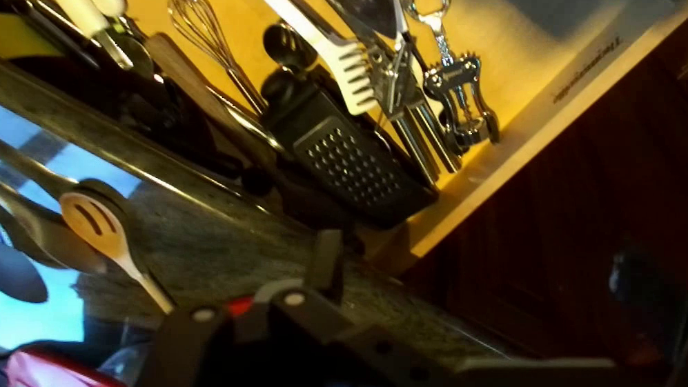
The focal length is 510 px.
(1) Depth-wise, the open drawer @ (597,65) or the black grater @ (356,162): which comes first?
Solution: The open drawer
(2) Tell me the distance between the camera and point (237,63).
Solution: 57.3 cm
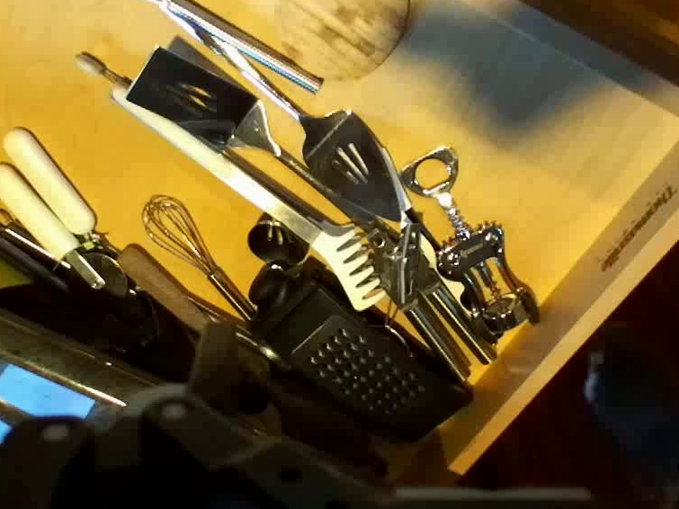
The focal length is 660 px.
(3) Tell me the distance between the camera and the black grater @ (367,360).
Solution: 61.5 cm
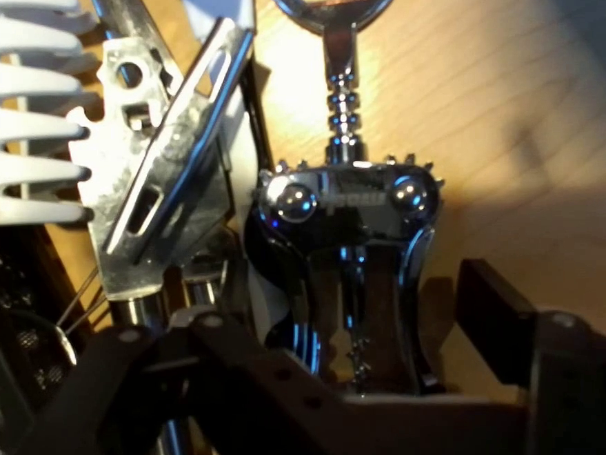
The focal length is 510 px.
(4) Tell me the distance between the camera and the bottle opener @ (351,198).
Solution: 15.9 cm
